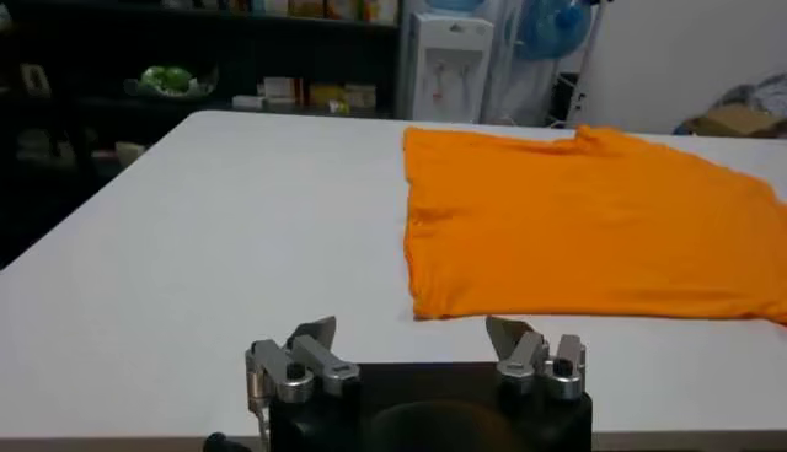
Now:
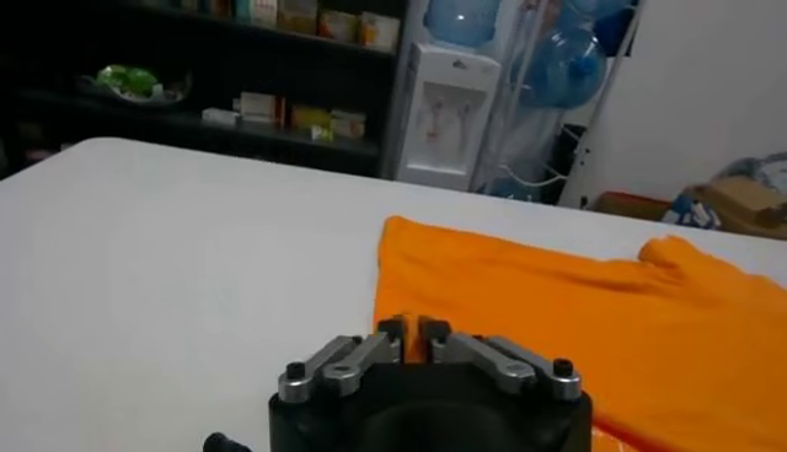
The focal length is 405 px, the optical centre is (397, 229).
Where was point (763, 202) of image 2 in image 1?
[754, 124]
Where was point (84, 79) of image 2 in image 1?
[129, 82]
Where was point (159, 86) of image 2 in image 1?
[194, 80]
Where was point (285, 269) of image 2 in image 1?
[351, 172]
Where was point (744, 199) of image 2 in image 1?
[737, 125]
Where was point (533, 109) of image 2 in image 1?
[529, 63]
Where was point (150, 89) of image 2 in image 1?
[187, 84]
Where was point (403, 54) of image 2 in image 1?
[405, 25]
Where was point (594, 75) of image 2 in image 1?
[580, 23]
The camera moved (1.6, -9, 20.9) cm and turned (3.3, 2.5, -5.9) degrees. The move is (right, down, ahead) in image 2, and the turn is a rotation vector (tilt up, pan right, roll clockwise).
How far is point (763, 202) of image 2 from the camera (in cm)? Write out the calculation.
Same point in image 1: (754, 124)
Lens distortion: small
Without the rotation = (754, 124) rotated by (-3.3, -2.5, 5.9) degrees = (728, 186)
Parallax in x = 728 - 763 = -35 px
Pixels from centre = 728 - 397 = 331 px
Depth = (focal length × move right - pixels from centre × move ahead) / parallax = (405 × 1.6 - 331 × 20.9) / (-35) = (648 - 6917.9) / (-35) = -6269.9 / (-35) = 179.1 cm
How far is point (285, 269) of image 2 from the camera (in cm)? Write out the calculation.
Same point in image 1: (351, 172)
Lens distortion: small
Without the rotation = (351, 172) rotated by (-3.3, -2.5, 5.9) degrees = (338, 190)
Parallax in y = 190 - 269 = -79 px
Pixels from centre = 190 - 229 = -39 px
Depth = (focal length × move down - pixels from centre × move ahead) / parallax = (405 × (-9) - (-39) × 20.9) / (-79) = (-3645 - (-815.1)) / (-79) = -2829.9 / (-79) = 35.8 cm
